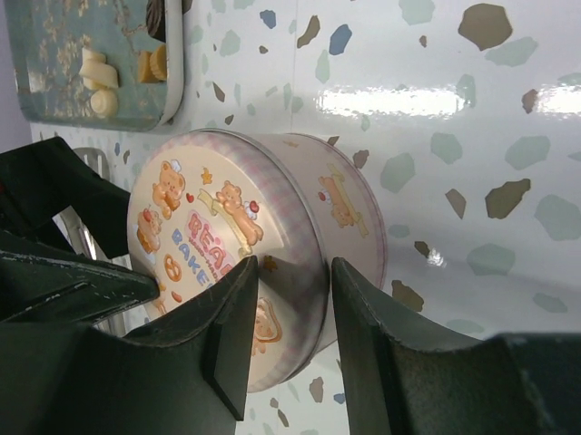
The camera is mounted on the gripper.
(1) Which of the chocolate at (x=98, y=80) and the spot at (x=314, y=410) is at the greater distance from the camera?
Solution: the chocolate at (x=98, y=80)
(2) How far does the spot at (x=50, y=159) lie from the point of view of this shot? (Unit: centimetres)
Solution: 25.0 centimetres
(3) Of the spot at (x=237, y=197) and the spot at (x=359, y=78), which is a longer way from the camera?
Solution: the spot at (x=359, y=78)
(4) How far away does the spot at (x=189, y=94) sit from the point where this was shot? (Unit: centimetres)
Solution: 28.1 centimetres
(5) what's the real distance the spot at (x=396, y=383) to the chocolate at (x=98, y=80)
(Unit: centimetres)
Solution: 38.1 centimetres
(6) Between the spot at (x=396, y=383) and the spot at (x=325, y=256), which is at greater depth?
Solution: the spot at (x=325, y=256)
(7) What distance is there between the spot at (x=359, y=78) and the spot at (x=325, y=256)? (Unit: centimetres)
Solution: 9.6 centimetres
